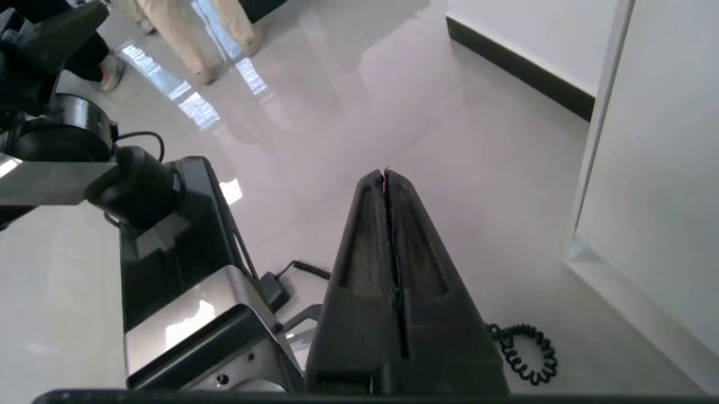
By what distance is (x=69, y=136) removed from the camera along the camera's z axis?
0.886 ft

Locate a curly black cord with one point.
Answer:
(528, 354)

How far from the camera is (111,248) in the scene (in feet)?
3.711

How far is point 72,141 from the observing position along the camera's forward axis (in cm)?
27.1
